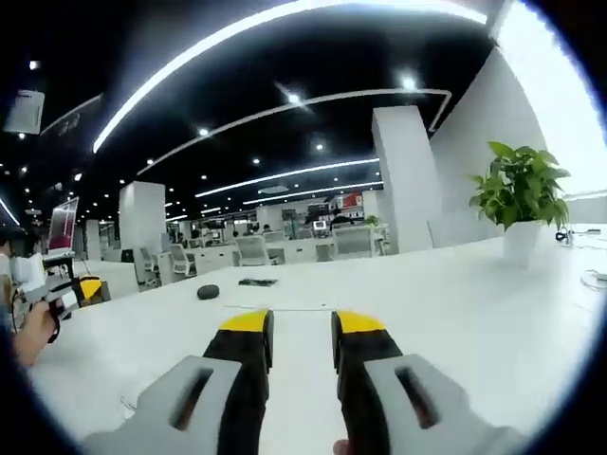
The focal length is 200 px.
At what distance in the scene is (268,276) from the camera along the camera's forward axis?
84.5cm

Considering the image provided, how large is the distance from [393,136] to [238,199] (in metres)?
3.96

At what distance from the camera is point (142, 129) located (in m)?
2.26

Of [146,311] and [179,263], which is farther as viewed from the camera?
[179,263]

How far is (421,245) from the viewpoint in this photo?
2.27m

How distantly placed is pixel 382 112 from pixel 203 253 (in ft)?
11.07

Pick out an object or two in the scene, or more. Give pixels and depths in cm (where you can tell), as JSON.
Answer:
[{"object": "black puck", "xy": [209, 292], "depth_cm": 57.0}, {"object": "potted plant", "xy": [519, 190]}]

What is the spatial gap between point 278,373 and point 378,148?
3.06 m

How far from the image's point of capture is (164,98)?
1.84m

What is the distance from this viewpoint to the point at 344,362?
0.212 ft

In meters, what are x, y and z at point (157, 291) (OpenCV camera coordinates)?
(-0.568, 0.259, 0.609)

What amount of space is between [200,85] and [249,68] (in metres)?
0.69

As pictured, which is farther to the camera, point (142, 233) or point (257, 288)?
point (142, 233)

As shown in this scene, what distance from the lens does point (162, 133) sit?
256.8cm

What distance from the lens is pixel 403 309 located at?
35.3 centimetres

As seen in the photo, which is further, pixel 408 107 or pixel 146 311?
pixel 408 107

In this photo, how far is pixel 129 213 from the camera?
3221mm

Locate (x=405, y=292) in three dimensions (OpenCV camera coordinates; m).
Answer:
(0.265, 0.171, 0.445)
